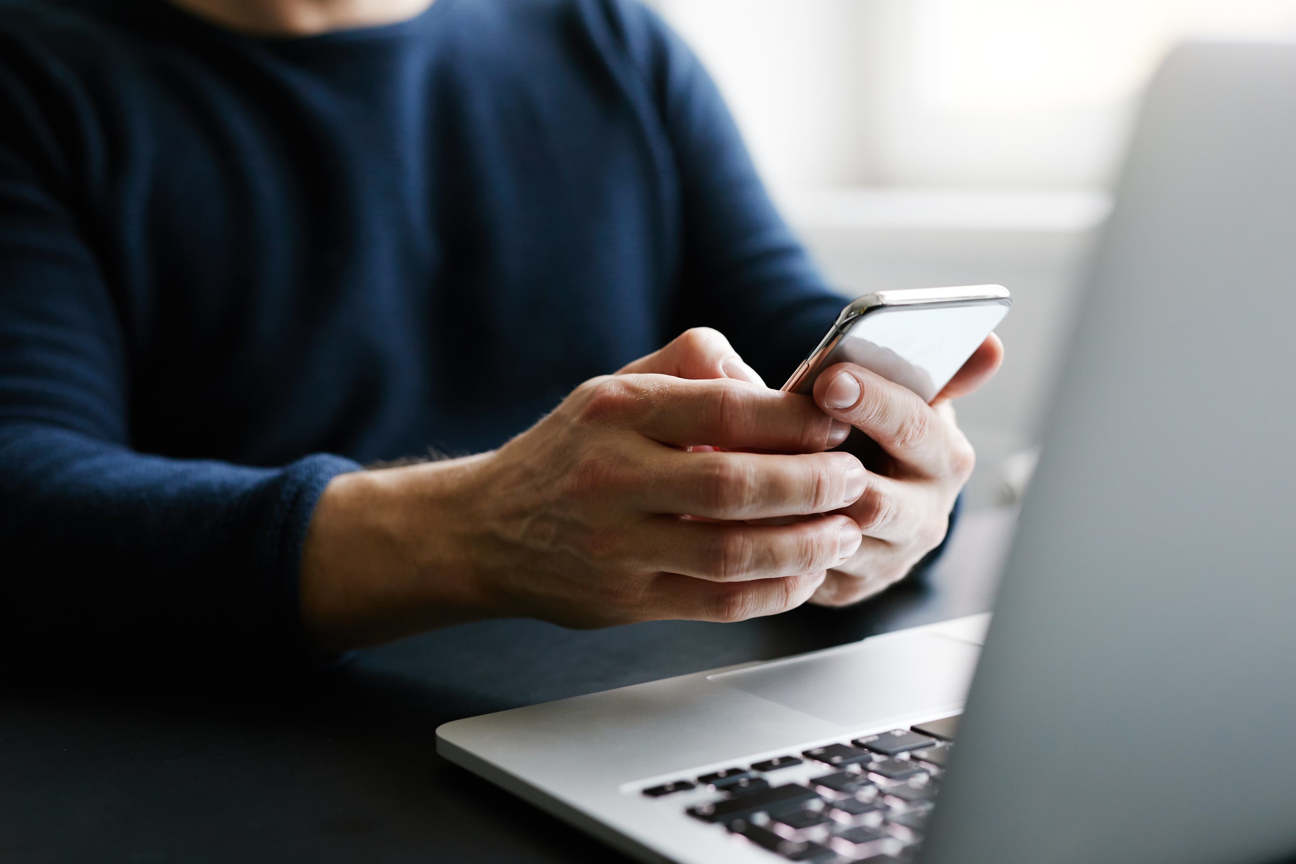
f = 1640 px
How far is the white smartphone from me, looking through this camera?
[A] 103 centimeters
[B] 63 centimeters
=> [B] 63 centimeters
